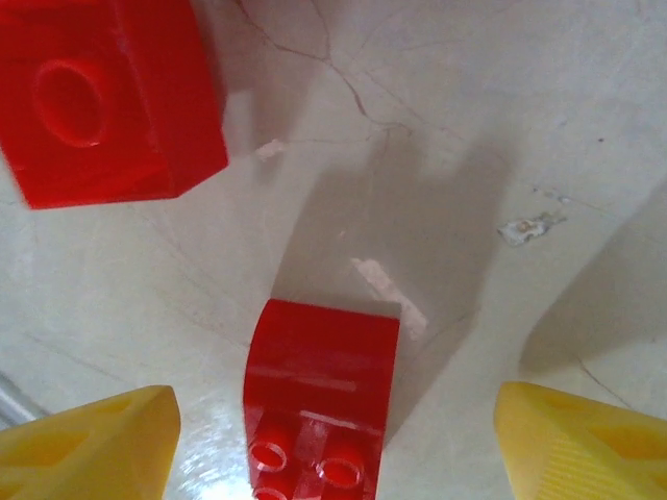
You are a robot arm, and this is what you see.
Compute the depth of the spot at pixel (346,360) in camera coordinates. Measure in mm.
about 85 millimeters
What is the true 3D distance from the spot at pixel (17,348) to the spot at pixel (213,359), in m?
about 0.073 meters
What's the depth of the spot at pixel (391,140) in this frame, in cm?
about 7.7 centimeters
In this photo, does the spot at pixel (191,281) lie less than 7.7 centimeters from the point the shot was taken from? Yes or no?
no
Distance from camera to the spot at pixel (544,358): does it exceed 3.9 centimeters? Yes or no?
yes
